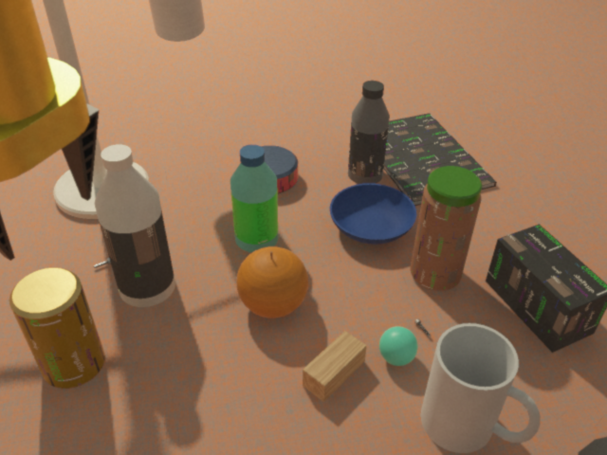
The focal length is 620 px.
The estimated distance from the jar near (445, 227) to the ball near (398, 346) is 15 cm.
The camera sees the box near (547, 287) at a depth of 68 cm.
From where the picture was taken, point (186, 309) is about 75 cm away.
The estimated depth of the jar near (445, 227) from the camera is 70 cm.
